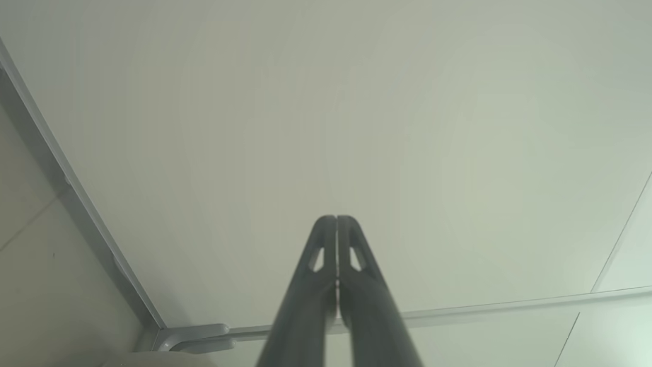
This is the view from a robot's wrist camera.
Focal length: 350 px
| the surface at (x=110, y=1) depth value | 51.4 cm. |
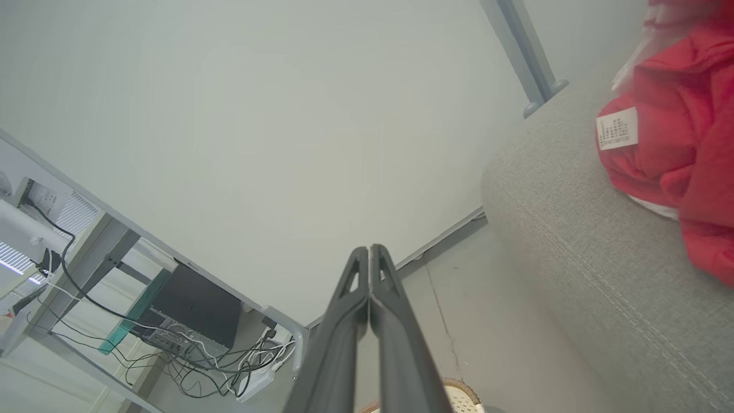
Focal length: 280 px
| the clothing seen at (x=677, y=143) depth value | 17.0 cm. |
